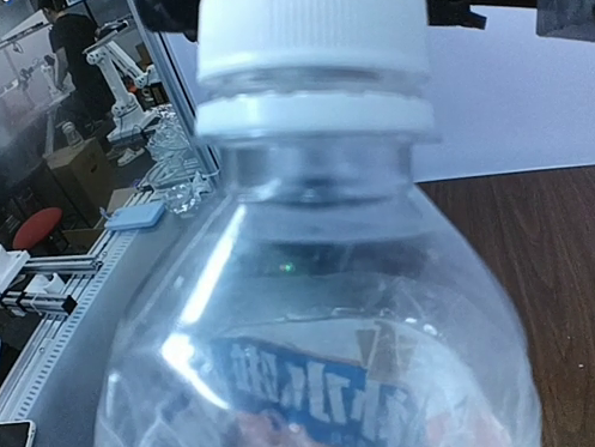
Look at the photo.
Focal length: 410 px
Q: Compute the depth of pixel (85, 187) in camera coordinates. (Unit: centimetres)
A: Around 246.9 cm
Q: the camera and pixel (50, 254) less than 80 cm apart? Return a boolean.
A: False
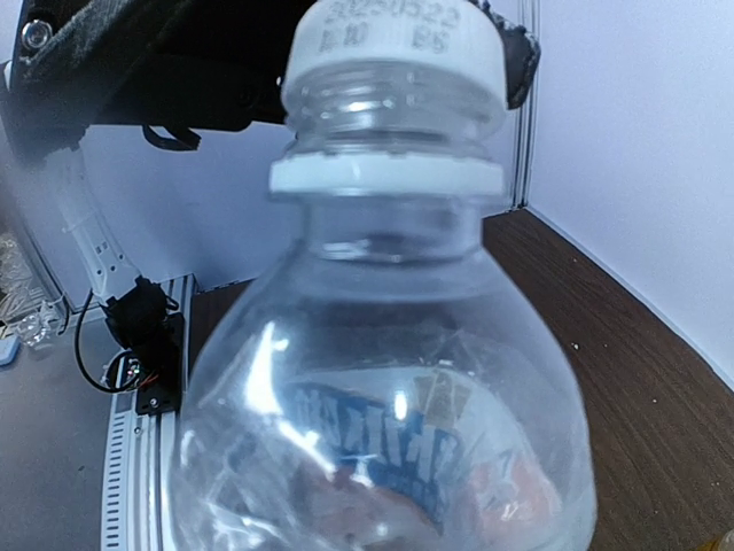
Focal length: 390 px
Q: Compute the depth of pixel (703, 171) in camera coordinates. (Unit: centimetres)
A: Around 39.5 cm
Q: the camera and pixel (182, 229) less than 100 cm apart? Return a boolean.
A: True
